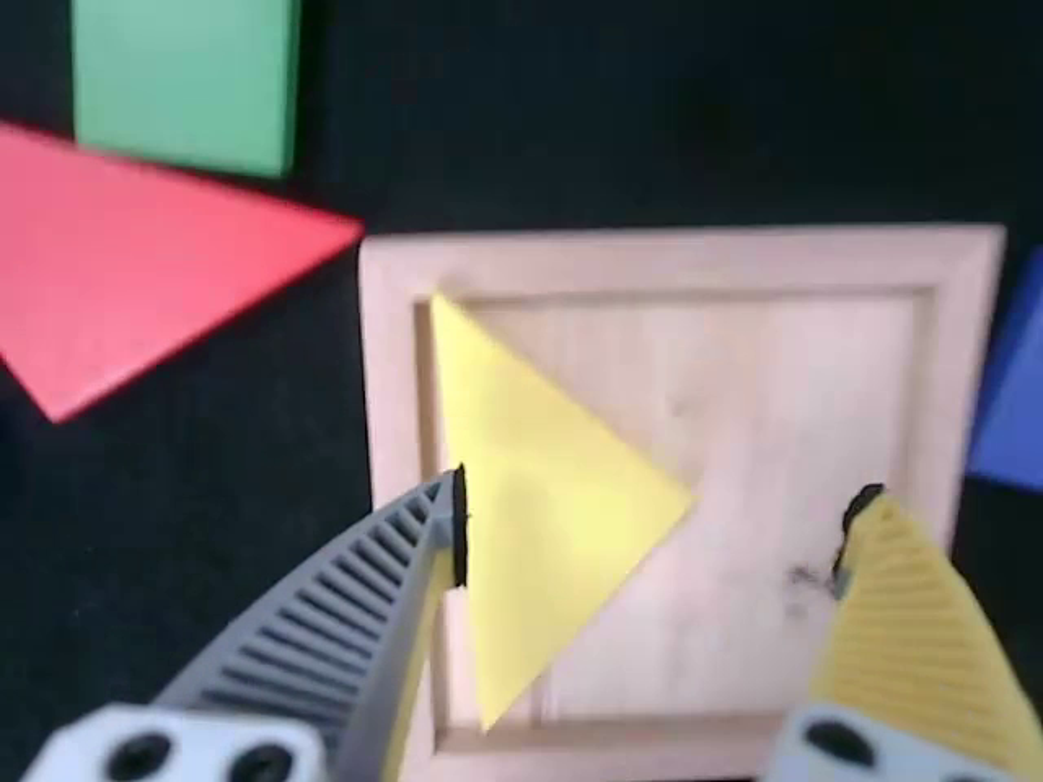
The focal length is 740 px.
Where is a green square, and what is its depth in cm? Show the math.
Location: (188, 83)
Edges: (72, 89), (295, 89)
Apparent size = 295 - 72 = 223 px
Physical size: about 3.7 cm
Depth = focal length * physical size / apparent size = 740 * 3.7 / 223 = 12.3 cm
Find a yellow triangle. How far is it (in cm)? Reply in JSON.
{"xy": [546, 497], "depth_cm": 14.7}
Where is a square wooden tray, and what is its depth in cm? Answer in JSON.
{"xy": [683, 261], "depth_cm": 13.8}
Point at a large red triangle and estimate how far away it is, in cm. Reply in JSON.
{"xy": [149, 271], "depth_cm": 13.6}
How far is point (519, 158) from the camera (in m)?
0.136
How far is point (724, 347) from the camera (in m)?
0.147
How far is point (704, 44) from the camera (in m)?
0.133
